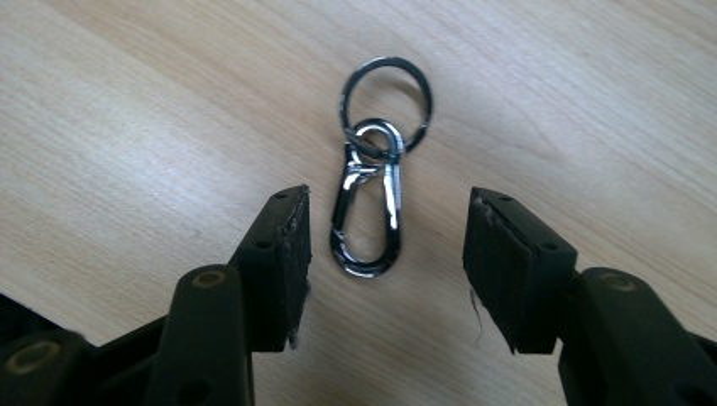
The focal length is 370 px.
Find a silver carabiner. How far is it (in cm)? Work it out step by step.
Position in the image: (359, 171)
Edges: (364, 276), (369, 119)
Apparent size = sqrt((369 - 364)^2 + (276 - 119)^2) = 157 px
Actual size ≈ 5.1 cm
Distance = focal length * actual size / apparent size = 370 * 5.1 / 157 = 12.0 cm
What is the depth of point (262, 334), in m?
0.075
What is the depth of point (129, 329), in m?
0.124
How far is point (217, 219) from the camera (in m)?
0.121
